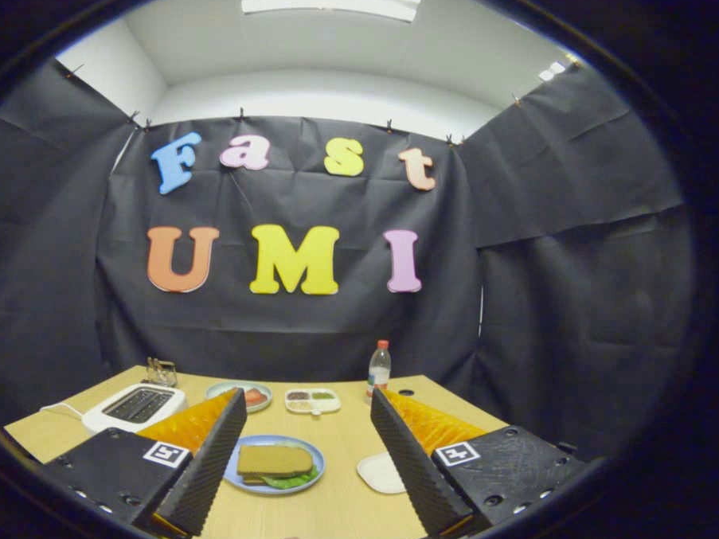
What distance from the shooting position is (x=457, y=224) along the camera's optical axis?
1178 mm

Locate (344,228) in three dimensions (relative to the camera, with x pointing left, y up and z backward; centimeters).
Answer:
(6.1, 20.0, -107.1)

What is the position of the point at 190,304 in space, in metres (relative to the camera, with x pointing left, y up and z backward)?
(0.642, -0.150, -0.822)

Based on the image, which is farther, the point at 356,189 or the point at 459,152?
the point at 459,152

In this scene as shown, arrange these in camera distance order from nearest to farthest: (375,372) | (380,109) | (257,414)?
(257,414), (375,372), (380,109)

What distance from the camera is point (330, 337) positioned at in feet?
3.212

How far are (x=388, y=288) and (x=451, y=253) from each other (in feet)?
1.218

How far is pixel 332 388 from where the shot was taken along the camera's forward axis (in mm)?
777

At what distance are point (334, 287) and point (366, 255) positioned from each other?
20.6 centimetres

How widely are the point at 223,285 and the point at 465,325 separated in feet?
3.534

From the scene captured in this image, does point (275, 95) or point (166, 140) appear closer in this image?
point (166, 140)

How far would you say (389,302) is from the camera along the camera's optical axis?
1.071m

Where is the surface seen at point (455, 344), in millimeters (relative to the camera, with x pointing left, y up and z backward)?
(-467, -391, -1104)

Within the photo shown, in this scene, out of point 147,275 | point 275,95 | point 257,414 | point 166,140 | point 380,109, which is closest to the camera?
point 257,414

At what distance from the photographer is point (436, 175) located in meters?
1.217

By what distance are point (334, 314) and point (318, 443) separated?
0.614 m

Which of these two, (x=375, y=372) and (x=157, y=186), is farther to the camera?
(x=157, y=186)

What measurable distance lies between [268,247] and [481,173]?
3.681 feet

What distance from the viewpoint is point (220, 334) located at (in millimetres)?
841

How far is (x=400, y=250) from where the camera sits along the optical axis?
1.113m

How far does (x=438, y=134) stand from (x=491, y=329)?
1257mm

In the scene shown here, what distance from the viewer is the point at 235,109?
3.224ft

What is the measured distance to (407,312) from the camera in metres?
1.101
